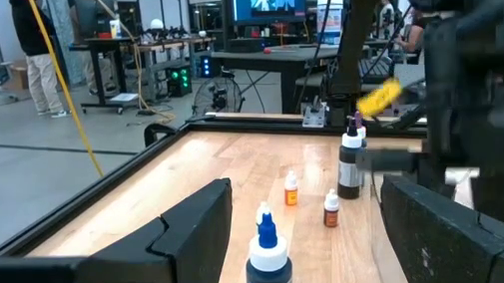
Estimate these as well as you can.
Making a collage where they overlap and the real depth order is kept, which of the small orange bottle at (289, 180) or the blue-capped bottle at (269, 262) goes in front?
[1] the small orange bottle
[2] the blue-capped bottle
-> [2]
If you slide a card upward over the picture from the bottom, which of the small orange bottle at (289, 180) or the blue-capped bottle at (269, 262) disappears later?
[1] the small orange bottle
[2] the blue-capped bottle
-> [1]
